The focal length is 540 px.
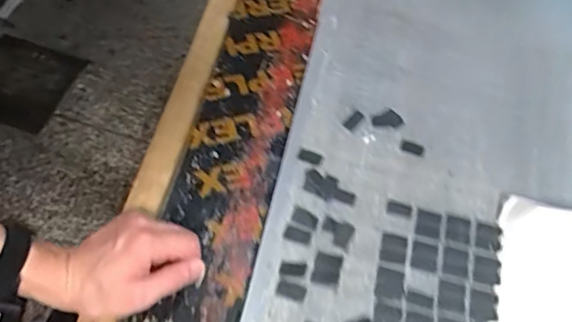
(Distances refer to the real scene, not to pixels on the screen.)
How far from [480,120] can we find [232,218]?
345 millimetres

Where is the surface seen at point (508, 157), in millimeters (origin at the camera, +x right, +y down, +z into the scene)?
(269, -5, 648)

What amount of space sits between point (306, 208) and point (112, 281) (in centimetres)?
21.1

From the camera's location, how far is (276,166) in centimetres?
63.3

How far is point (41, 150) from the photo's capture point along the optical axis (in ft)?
5.463

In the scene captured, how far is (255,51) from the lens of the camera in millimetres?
723

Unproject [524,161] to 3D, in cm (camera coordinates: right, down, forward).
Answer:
(28.8, 0.0, 64.3)

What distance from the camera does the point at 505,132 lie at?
0.683 metres

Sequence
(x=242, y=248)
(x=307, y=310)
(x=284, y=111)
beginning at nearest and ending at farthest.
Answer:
1. (x=307, y=310)
2. (x=242, y=248)
3. (x=284, y=111)

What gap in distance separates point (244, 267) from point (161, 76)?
4.416 feet

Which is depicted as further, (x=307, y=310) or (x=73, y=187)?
(x=73, y=187)

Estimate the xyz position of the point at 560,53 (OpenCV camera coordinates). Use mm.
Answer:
(407, -159, 788)

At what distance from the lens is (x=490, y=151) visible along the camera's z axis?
2.150 feet

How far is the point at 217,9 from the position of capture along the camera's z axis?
0.706m

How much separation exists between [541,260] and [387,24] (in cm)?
35.0

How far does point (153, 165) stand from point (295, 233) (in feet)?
0.555

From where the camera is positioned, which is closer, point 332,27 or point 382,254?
point 382,254

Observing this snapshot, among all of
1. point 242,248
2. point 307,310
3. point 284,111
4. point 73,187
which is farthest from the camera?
point 73,187

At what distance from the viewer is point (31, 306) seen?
1.398 metres

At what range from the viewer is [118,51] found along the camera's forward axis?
1.863m

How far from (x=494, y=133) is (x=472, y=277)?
0.673 ft

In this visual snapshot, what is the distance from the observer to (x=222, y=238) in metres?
0.591

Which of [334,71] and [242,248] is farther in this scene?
[334,71]
